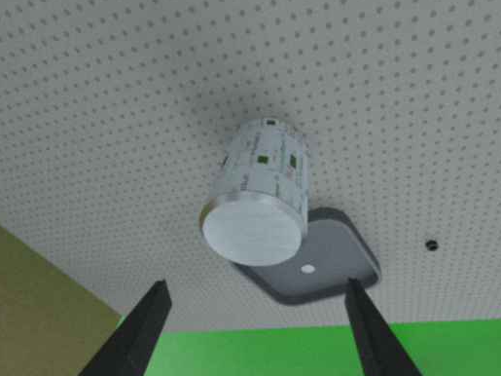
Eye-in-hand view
<question>How far is it from the fingertips to the coin?</question>
<answer>approximately 25.8 cm</answer>
<question>How much reach is still needed along the approach axis to get level with the tray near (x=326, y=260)?</question>
<answer>approximately 18.4 cm</answer>
<question>left or right for the nut</question>
<answer>right</answer>
<question>For alignment with the tray, would you move the gripper left or right?</question>
<answer>right</answer>
<question>What's the end-effector-frame vertical offset between the gripper's line and the can?</question>
<answer>up by 2.7 cm</answer>
<question>how far ahead of the gripper tips is the can along its axis</question>
<answer>approximately 4.6 cm</answer>
